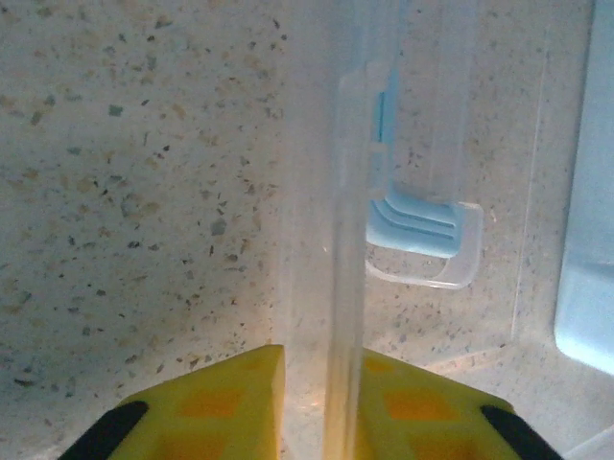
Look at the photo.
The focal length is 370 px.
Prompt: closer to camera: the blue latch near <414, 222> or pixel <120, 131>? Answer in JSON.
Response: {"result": "pixel <120, 131>"}

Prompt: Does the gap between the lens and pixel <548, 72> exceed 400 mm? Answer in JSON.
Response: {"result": false}

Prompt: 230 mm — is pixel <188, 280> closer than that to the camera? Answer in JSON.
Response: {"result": true}

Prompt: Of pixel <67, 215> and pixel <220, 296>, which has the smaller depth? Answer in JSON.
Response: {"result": "pixel <67, 215>"}

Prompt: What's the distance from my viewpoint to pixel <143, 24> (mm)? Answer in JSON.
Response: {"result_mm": 90}

